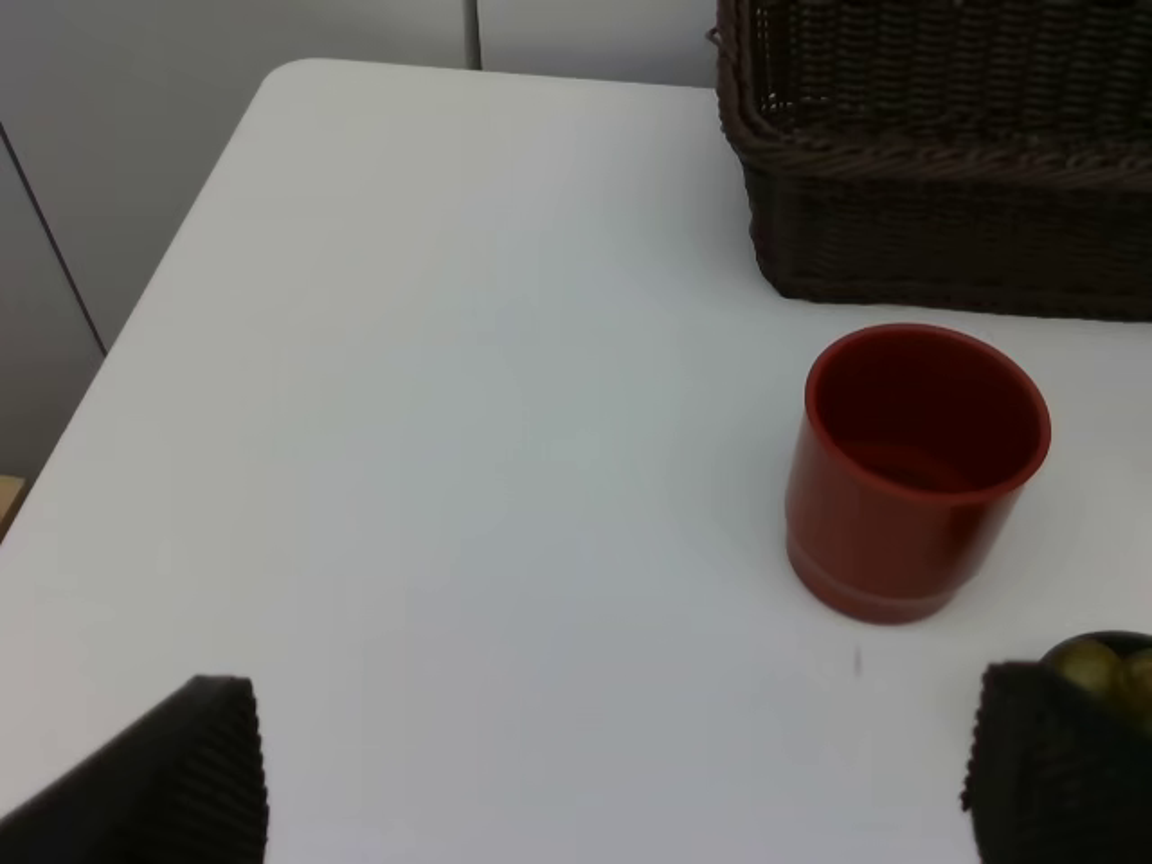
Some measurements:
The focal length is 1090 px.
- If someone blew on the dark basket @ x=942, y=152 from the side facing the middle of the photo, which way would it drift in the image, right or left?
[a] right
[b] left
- a
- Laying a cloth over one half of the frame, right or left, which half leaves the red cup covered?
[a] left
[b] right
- b
